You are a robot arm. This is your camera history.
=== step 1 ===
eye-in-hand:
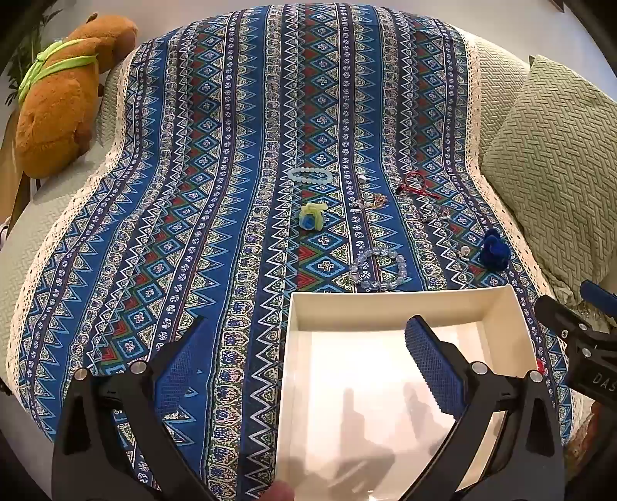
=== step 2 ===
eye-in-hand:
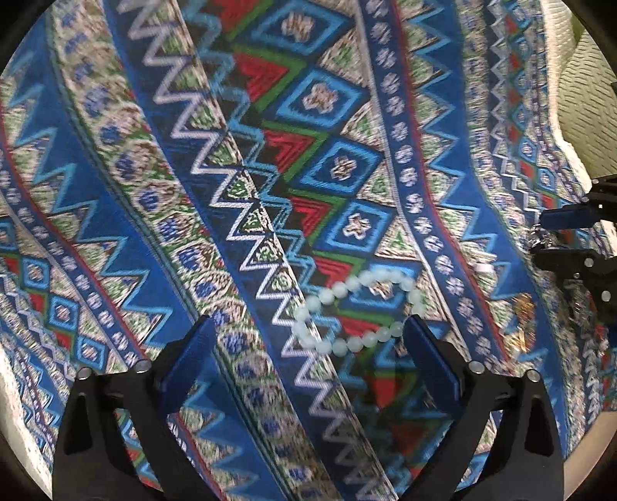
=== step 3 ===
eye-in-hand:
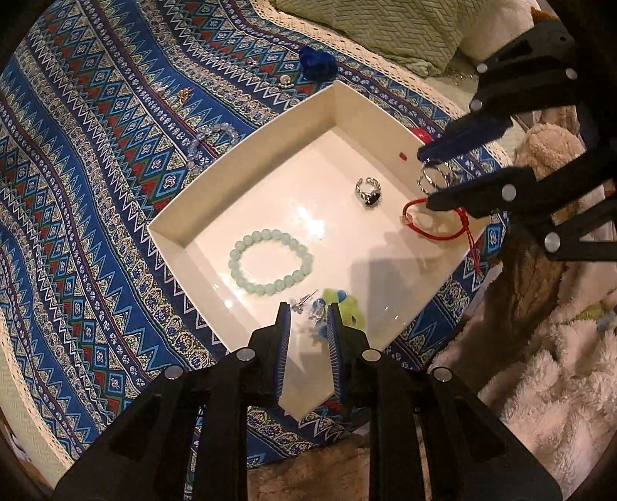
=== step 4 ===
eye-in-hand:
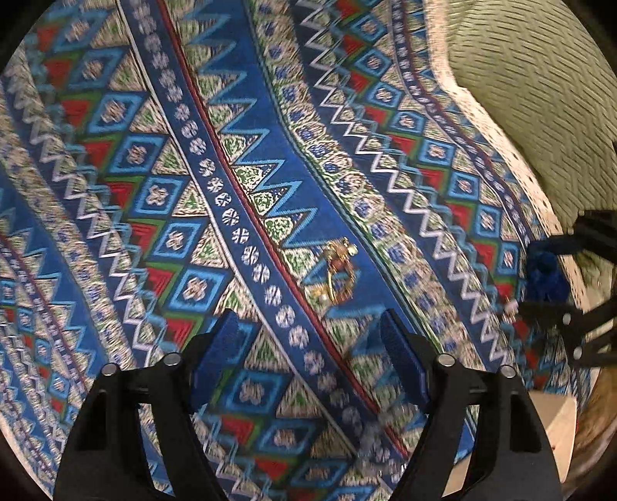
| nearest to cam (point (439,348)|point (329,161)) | point (439,348) |
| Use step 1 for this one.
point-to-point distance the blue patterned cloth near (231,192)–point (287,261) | 165 millimetres |
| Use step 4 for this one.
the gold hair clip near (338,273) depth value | 137 millimetres |
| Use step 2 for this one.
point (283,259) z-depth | 130 millimetres |
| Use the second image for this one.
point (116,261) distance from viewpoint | 105 millimetres |
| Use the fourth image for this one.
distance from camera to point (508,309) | 129 millimetres |
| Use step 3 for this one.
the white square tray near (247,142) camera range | 163 millimetres |
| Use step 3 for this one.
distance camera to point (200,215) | 186 millimetres |
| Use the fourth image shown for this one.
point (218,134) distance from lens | 142 millimetres |
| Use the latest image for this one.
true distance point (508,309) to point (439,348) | 73 millimetres |
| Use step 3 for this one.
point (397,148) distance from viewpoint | 174 millimetres |
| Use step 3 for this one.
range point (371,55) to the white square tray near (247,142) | 254 millimetres |
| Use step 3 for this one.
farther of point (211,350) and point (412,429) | point (211,350) |
